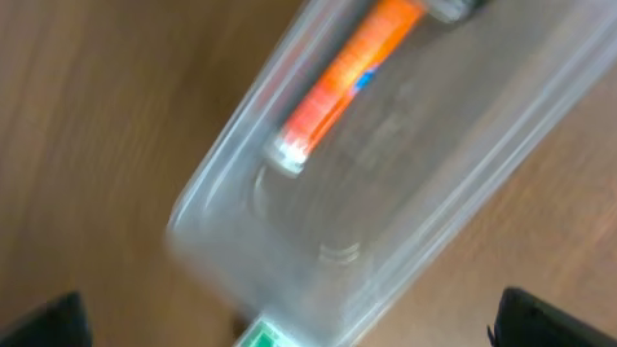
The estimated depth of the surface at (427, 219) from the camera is 0.329 m.
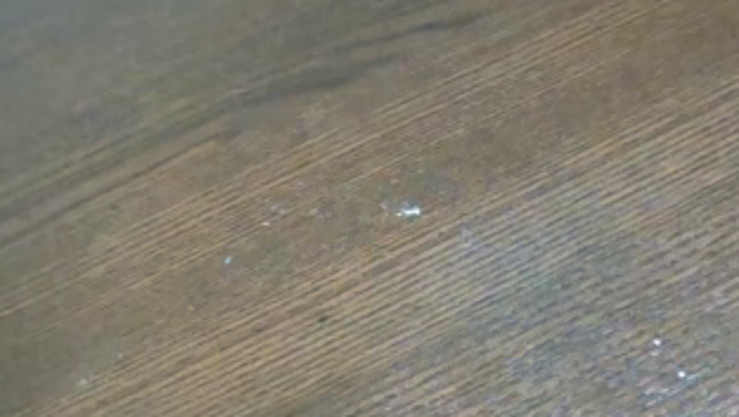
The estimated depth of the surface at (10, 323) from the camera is 0.231 m.
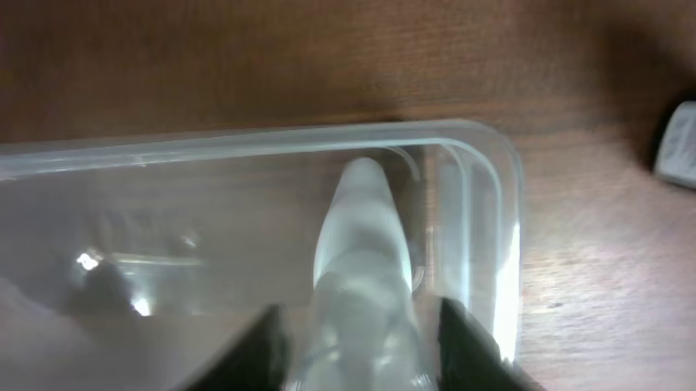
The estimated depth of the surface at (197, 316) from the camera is 0.241 m.
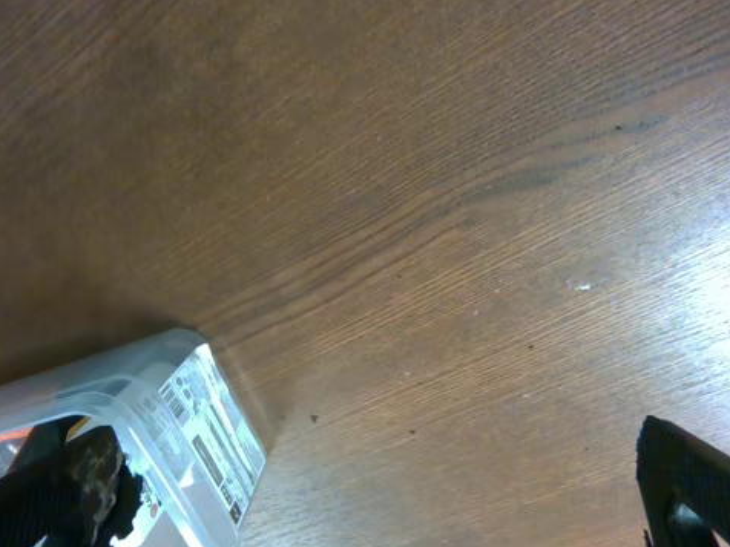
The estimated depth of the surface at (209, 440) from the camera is 0.252 m.
